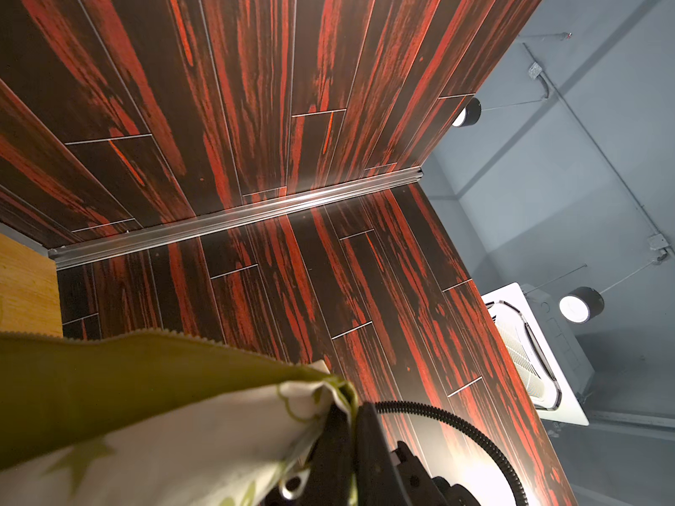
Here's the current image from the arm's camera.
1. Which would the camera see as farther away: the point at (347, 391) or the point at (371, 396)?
The point at (371, 396)
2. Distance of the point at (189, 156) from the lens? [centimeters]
About 52.7 cm
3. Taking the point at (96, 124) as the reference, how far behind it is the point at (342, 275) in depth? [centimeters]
About 33.6 cm
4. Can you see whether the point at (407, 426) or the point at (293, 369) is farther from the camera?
The point at (407, 426)
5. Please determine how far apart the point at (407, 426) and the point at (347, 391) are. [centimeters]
About 67.4 cm
